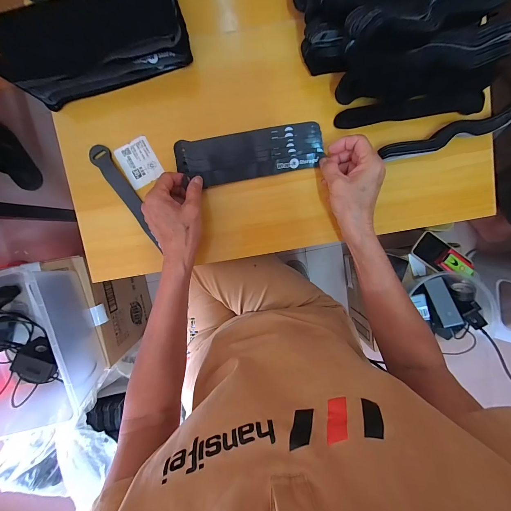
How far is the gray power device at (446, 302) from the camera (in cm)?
63.5
